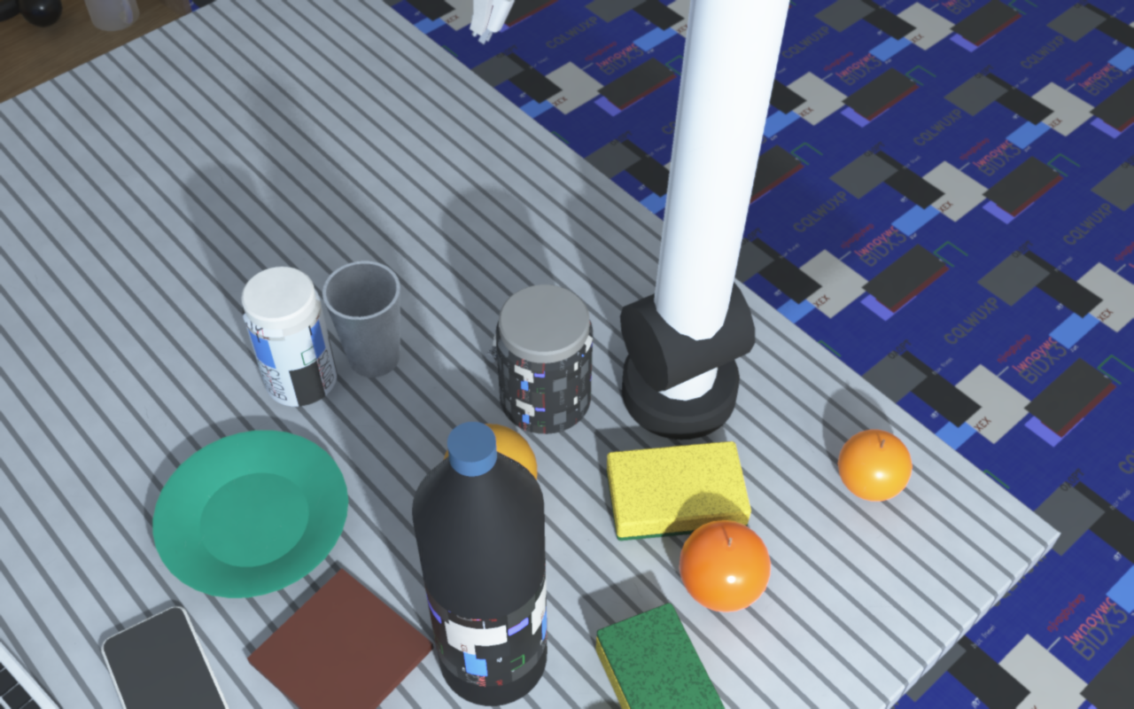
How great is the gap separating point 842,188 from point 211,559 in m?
1.74

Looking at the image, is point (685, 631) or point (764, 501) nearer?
point (685, 631)

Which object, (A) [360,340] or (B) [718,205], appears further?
(A) [360,340]

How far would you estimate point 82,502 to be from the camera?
1.10 metres

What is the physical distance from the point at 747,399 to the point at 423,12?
190.7 centimetres

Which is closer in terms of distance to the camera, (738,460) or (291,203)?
(738,460)

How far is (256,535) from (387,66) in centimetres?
62.3

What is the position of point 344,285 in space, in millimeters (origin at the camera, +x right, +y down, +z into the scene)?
(-204, -63, 1153)

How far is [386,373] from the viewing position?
3.907ft

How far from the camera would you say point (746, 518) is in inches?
42.32

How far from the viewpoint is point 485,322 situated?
1231mm

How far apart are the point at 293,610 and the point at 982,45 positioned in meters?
2.25

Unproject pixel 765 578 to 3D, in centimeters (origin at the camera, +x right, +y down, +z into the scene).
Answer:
(15.9, 17.9, 101.0)

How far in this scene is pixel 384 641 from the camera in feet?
3.33

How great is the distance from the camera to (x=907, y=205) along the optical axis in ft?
8.11

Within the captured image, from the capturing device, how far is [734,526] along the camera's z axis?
3.346ft

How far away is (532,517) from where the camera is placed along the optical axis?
2.692ft
